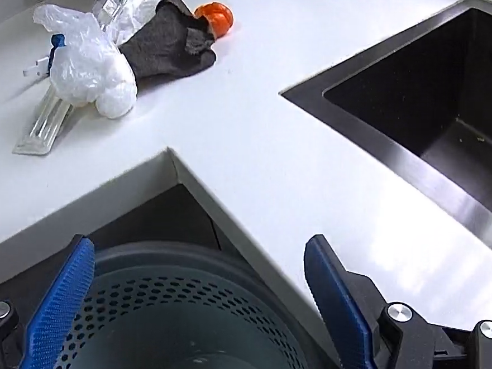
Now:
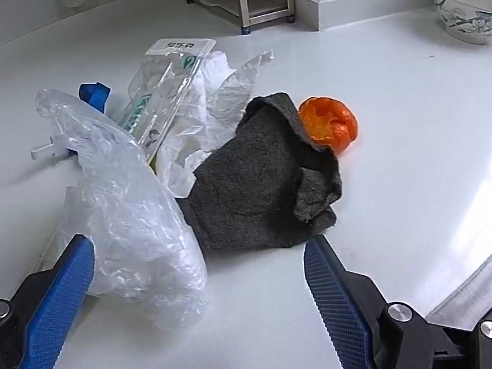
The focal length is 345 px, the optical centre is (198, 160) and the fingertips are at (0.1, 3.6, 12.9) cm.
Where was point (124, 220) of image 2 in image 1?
[86, 46]
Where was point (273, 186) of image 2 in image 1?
[172, 40]
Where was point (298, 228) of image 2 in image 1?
[191, 61]
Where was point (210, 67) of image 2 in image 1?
[136, 0]
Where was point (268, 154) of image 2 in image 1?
[167, 25]
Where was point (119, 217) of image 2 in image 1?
[84, 45]
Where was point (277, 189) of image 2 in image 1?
[175, 41]
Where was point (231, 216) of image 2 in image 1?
[149, 57]
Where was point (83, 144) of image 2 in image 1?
[63, 23]
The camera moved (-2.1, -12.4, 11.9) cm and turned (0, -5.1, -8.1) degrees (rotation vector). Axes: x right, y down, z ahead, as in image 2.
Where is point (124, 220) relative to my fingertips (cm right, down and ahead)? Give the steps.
Match in image 1: (86, 46)
Lens distortion: too large to triangulate
Depth ~ 13.6 cm
Right of the camera = (x - centre x) * depth / focal length = (124 - 198) * 13.6 / 345 = -2.9 cm
Down from the camera = (y - centre y) * depth / focal length = (220 - 160) * 13.6 / 345 = 2.4 cm
From the fingertips = (right, down, depth) - fingertips = (-2.9, 2.4, 13.6) - (0.1, 3.6, 12.9) = (-3.0, -1.2, 0.7) cm
Between the fingers? maybe
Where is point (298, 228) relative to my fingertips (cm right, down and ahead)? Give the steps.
Match in image 1: (191, 61)
Lens distortion: small
With the camera's turn undone = (191, 61) rotated by (0, 5.1, 8.1) degrees = (236, 63)
Shift in y = 63 - 228 = -165 px
Pixels from centre = 63 - 160 = -97 px
Depth = (focal length * move down - pixels from centre * move ahead) / shift = (345 * (-12.4) - (-97) * 11.9) / (-165) = (-4278 - (-1154.3)) / (-165) = -3123.7 / (-165) = 18.9 cm
Right of the camera ~ 5.7 cm
Down from the camera ~ 3.9 cm
From the fingertips = (right, down, depth) - fingertips = (5.7, 3.9, 18.9) - (0.1, 3.6, 12.9) = (5.6, 0.3, 6.0) cm
Between the fingers? no
